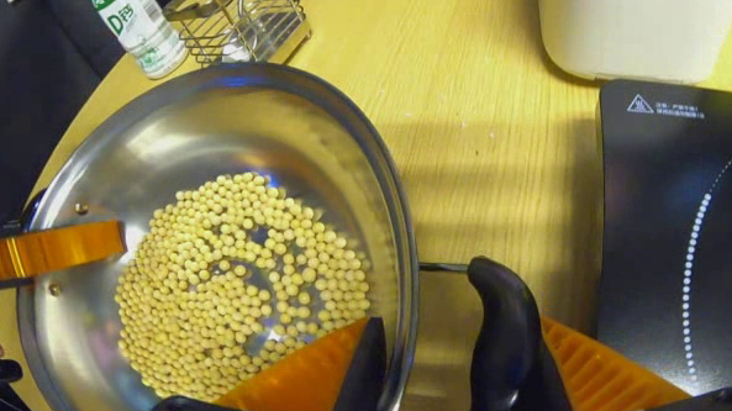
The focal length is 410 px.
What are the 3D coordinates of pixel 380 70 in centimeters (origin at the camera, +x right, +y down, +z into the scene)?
(0.9, -11.9, 29.9)

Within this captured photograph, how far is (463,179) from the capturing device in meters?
0.23

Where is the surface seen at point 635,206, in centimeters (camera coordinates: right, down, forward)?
(11.3, 0.4, 14.2)

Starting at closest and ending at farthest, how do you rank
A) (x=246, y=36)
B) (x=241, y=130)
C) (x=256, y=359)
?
(x=256, y=359) < (x=241, y=130) < (x=246, y=36)

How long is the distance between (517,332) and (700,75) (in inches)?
9.61

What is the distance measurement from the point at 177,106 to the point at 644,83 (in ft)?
0.90

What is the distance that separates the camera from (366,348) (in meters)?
0.13

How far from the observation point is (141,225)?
252 mm

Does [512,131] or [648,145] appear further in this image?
[512,131]

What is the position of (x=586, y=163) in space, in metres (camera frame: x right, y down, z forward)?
(0.130, -0.026, 0.209)

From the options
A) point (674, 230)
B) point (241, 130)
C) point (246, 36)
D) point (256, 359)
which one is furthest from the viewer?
point (246, 36)

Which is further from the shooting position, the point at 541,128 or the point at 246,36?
the point at 246,36

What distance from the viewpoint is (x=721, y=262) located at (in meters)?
0.12

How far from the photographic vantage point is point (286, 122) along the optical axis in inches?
7.85

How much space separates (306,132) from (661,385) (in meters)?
0.19

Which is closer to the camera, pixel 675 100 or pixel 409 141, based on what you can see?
pixel 675 100

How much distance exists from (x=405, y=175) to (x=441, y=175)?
22mm

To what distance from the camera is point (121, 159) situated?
23.3cm

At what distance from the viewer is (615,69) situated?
0.690 feet

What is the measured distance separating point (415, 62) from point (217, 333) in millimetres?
260

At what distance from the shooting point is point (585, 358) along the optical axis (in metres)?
0.10

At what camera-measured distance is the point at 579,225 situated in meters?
0.19

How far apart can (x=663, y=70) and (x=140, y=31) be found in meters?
0.47
